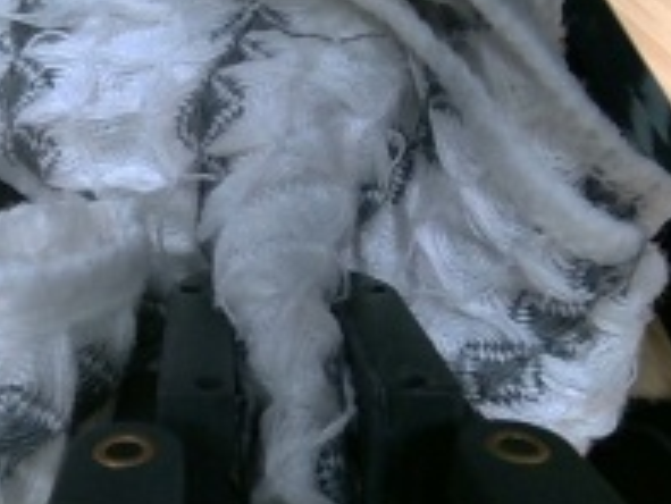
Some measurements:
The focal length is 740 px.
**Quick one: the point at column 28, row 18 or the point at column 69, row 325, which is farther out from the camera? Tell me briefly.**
The point at column 28, row 18.

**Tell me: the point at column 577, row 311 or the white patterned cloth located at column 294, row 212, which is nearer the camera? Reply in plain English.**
Going with the white patterned cloth located at column 294, row 212.

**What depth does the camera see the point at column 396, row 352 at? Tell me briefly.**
Around 82 millimeters.

